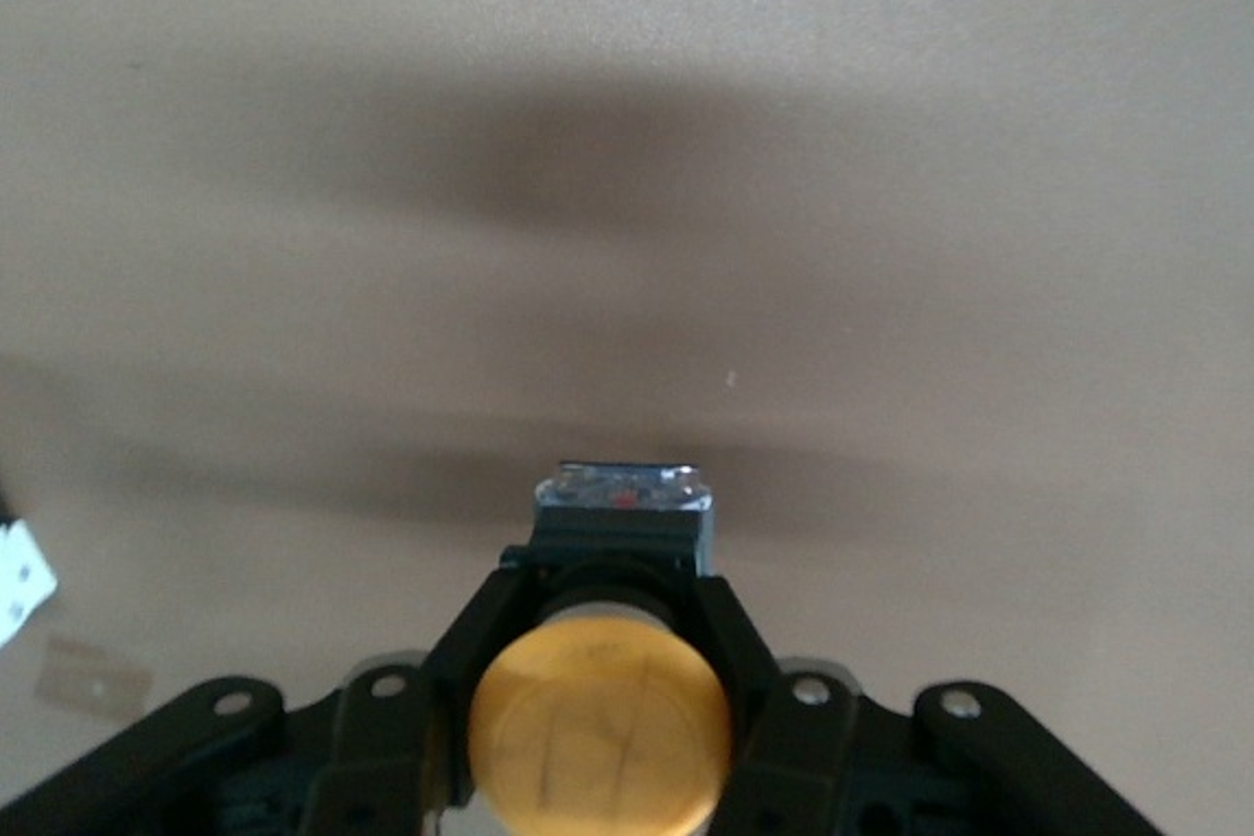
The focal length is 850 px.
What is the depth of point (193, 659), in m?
0.23
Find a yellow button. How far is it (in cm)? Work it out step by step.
Location: (600, 714)
Endpoints: (469, 726), (729, 726)
Size in the image = 729 - 469 = 260 px
Real size ≈ 3.6 cm
Distance = focal length · real size / size in the image = 850 · 3.6 / 260 = 11.8 cm
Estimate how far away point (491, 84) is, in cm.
18.9
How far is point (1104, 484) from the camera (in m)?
0.22
